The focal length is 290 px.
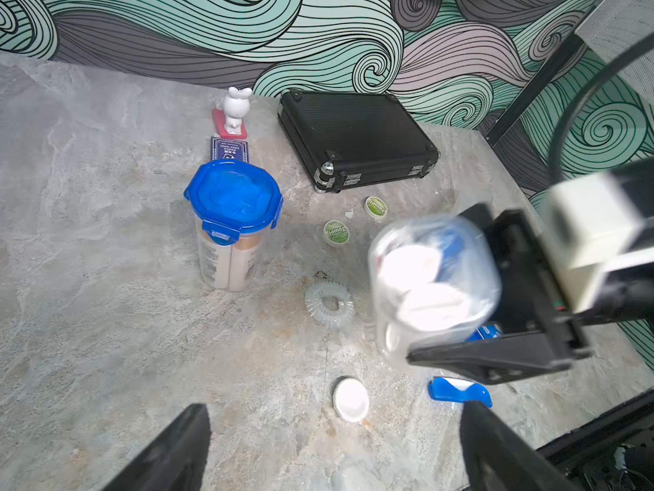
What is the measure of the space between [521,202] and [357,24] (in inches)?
22.10

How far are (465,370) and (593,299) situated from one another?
0.281ft

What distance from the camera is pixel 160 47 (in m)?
0.533

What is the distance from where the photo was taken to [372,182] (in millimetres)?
568

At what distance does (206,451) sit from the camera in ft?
0.298

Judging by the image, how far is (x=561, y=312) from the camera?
17.2cm

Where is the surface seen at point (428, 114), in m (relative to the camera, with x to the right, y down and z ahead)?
(0.280, -0.335, 0.794)

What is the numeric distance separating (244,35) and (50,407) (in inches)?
22.93

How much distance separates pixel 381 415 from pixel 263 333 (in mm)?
176

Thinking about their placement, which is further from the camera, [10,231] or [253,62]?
[253,62]

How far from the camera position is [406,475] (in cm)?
33.4

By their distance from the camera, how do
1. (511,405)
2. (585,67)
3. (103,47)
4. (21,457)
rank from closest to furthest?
(21,457)
(511,405)
(103,47)
(585,67)

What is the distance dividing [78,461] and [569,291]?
41.1 centimetres

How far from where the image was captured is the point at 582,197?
0.416 feet

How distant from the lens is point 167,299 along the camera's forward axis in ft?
1.162

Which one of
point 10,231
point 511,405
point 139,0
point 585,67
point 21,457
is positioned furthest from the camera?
point 585,67

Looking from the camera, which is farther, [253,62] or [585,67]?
[585,67]

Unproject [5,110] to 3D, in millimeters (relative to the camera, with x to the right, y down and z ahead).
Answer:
(-451, -179, 419)

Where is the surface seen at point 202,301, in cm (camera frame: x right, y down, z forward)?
(-15.5, 6.6, 36.4)

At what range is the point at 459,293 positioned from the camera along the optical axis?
6.36 inches

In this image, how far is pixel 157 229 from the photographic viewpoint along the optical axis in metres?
0.396

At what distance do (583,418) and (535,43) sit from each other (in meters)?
0.763
